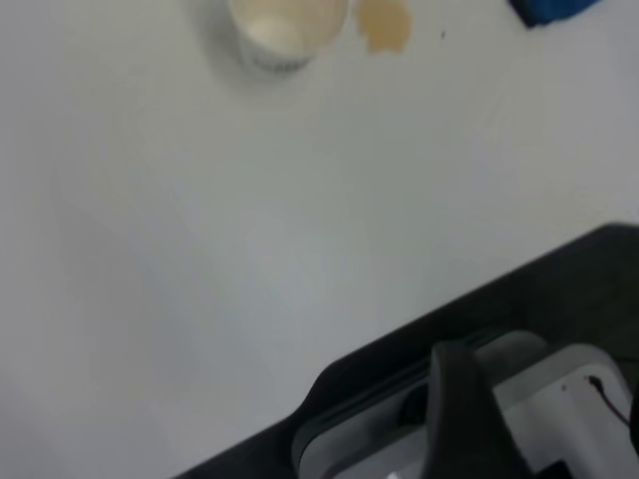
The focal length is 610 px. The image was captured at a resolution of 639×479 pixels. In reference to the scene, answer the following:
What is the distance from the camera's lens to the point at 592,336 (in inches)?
60.02

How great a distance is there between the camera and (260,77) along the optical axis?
0.562 metres

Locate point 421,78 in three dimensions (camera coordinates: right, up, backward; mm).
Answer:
(92, 163, -592)

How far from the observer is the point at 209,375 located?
536mm

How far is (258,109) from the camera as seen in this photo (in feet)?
1.835

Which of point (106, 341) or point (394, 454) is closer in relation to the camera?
point (106, 341)

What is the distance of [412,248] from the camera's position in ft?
1.905

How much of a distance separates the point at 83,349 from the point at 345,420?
69.1 cm

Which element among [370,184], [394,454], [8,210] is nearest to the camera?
[8,210]

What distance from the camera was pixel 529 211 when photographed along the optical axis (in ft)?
1.991

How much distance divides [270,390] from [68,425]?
168 millimetres

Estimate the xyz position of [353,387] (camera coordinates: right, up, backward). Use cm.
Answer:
(6.0, -30.5, -132.0)

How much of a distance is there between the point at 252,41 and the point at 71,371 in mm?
307

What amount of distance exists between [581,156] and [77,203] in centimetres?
48.1

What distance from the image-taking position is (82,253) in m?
0.521

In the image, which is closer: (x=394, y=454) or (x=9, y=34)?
(x=9, y=34)

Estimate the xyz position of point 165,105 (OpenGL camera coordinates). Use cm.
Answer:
(-14.2, 12.5, -54.3)

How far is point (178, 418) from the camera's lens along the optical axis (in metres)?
0.529

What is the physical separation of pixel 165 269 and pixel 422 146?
0.266m

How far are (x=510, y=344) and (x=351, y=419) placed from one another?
0.343 metres

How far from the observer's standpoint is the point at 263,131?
55.9 cm

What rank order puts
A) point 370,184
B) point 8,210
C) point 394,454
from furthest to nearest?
1. point 394,454
2. point 370,184
3. point 8,210

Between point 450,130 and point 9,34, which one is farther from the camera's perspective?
point 450,130
